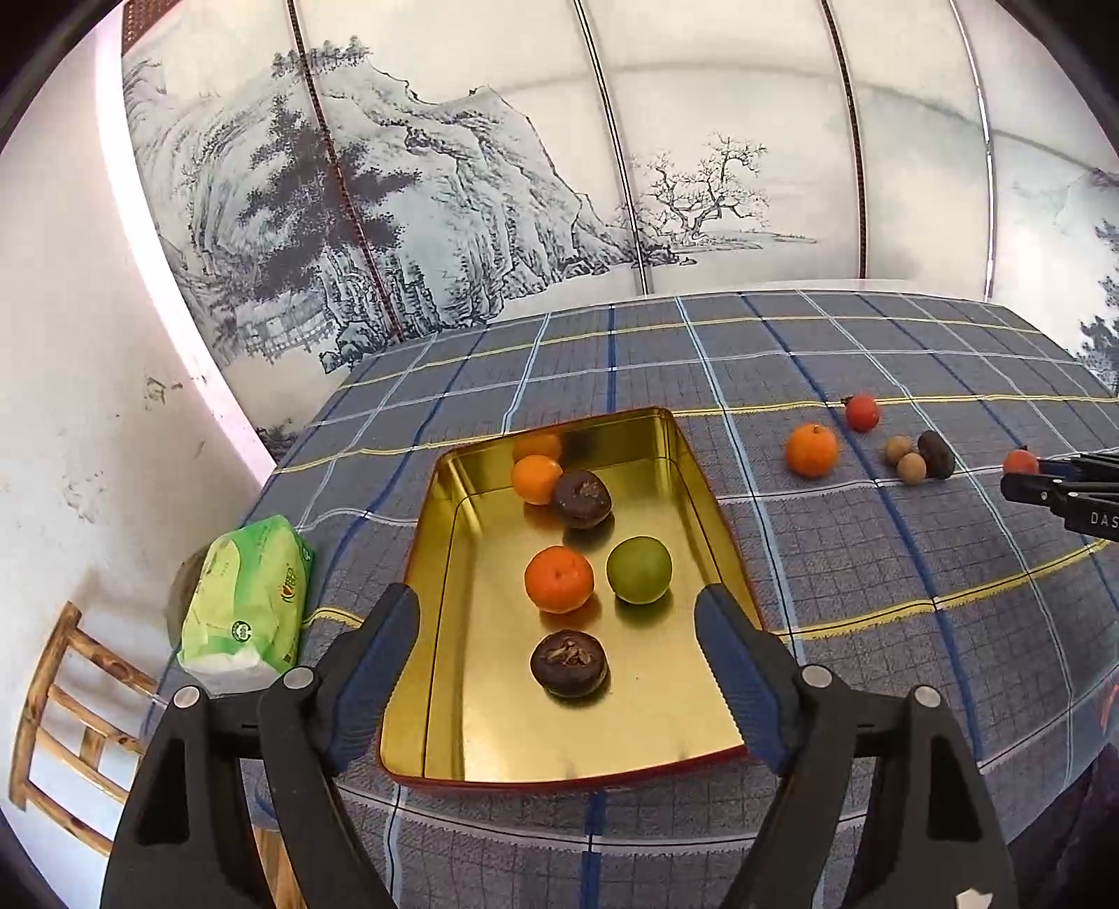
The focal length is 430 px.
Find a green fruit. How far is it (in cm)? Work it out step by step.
Position in the image: (638, 568)
Edges: (639, 535), (639, 605)
Apparent span = 605 − 535 = 70 px
True span ≈ 3.8 cm
Depth = focal length × true span ÷ apparent span = 430 × 3.8 ÷ 70 = 23.3 cm
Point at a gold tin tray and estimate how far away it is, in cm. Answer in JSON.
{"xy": [489, 741], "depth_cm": 19.3}
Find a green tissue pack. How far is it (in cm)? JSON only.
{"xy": [245, 600], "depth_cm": 23.4}
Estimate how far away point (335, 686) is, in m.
0.066
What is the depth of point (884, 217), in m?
0.579
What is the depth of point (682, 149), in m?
0.585
